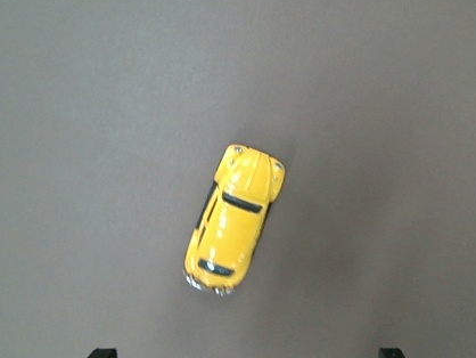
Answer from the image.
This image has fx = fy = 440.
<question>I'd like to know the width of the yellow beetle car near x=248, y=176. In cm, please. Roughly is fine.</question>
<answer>4 centimetres</answer>
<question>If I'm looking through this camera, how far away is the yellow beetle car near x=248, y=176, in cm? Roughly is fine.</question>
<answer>31 centimetres</answer>
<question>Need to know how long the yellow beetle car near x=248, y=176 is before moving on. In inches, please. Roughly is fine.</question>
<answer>4 inches</answer>
